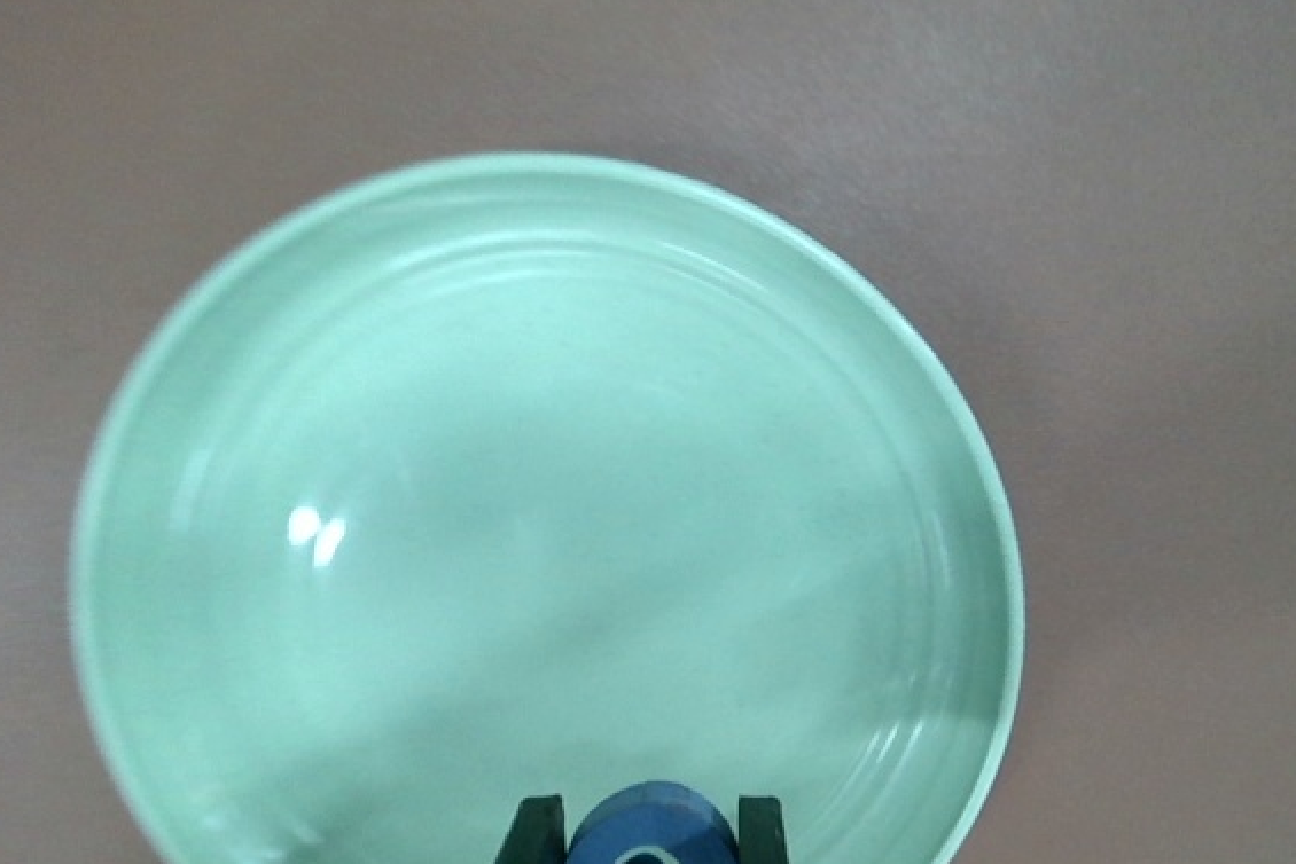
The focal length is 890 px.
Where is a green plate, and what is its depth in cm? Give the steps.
Pixel: (531, 473)
Opposite edges: (72, 568), (1009, 523)
Apparent span = √((1009 − 72)² + (568 − 523)²) = 938 px
True span ≈ 19.2 cm
Depth = focal length × true span / apparent span = 890 × 19.2 / 938 = 18.2 cm
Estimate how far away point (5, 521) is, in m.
0.206
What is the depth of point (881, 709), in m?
0.209
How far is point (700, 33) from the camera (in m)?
0.184
